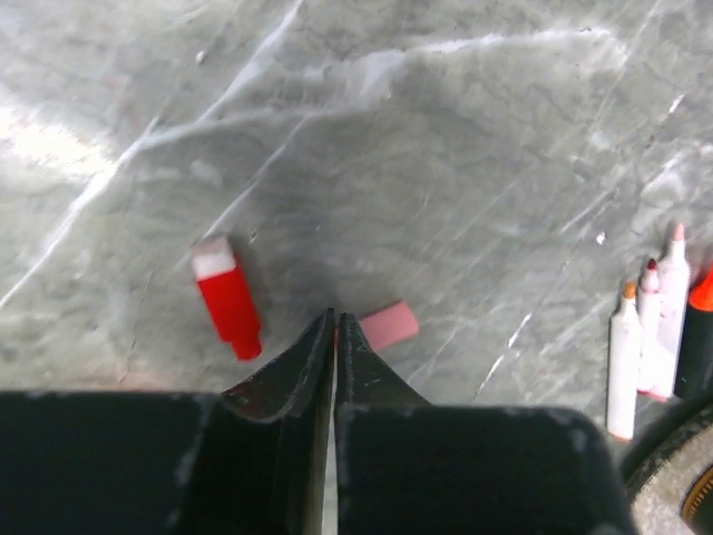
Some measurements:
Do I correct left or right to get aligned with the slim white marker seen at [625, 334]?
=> right
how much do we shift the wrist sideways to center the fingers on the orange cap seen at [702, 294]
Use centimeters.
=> right 17.4 centimeters
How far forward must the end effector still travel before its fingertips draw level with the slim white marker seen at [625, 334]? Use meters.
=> about 0.027 meters
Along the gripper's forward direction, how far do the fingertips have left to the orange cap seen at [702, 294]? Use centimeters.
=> about 4.5 centimeters
